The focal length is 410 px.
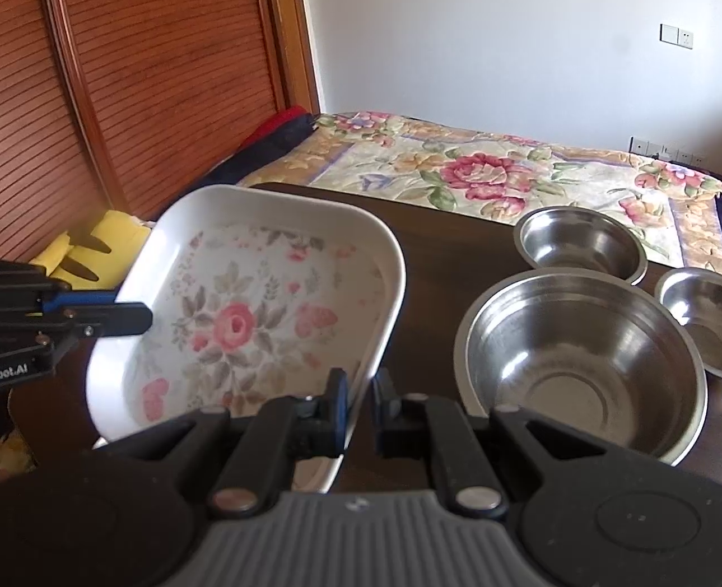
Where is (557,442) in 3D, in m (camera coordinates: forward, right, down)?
(0.072, 0.039, 0.030)

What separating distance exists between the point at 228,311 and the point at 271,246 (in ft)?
0.116

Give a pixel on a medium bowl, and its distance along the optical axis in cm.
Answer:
(581, 244), 36.6 cm

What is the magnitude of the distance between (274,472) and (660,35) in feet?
6.949

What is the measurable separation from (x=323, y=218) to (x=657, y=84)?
203.7cm

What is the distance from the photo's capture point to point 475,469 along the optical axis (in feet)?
0.205

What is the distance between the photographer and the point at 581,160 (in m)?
1.102

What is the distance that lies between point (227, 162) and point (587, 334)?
3.493 feet

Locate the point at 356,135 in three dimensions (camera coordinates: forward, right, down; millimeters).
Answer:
(1294, -15, -517)

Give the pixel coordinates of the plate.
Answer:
[245,317]

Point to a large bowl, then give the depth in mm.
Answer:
[581, 362], 281 mm

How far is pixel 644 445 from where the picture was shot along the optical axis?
0.204m

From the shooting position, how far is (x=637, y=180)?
0.983 m

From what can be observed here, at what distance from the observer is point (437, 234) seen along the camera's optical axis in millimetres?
431

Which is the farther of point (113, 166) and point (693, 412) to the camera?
point (113, 166)

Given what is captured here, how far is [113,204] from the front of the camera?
852mm

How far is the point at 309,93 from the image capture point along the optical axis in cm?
218.4

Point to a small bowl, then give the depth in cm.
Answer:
[716,322], 27.5 cm

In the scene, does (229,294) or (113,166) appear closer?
(229,294)

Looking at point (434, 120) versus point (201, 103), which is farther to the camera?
point (434, 120)

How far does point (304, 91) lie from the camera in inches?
84.50
